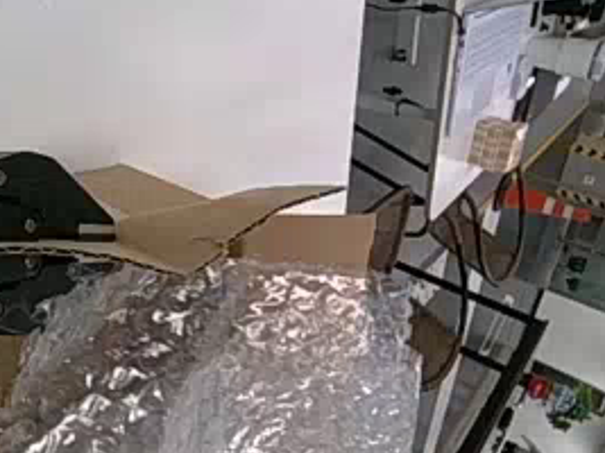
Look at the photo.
- Point 386,60 vs point 393,225: is the first one nearer the camera?
- No
- For my depth test, please say which of point 433,374 and point 560,118 is the farther object.
- Point 560,118
- If I drew a straight line from point 531,87 to point 433,374, how long would it be?
- 0.94 m
- What's the z-distance of point 531,87 from the camera?
- 1.35 m
- Not the pixel distance, the real one: how far is point 386,60 from point 538,57?
- 0.92 m
- Depth estimate for point 538,57, please.
- 1.26 m
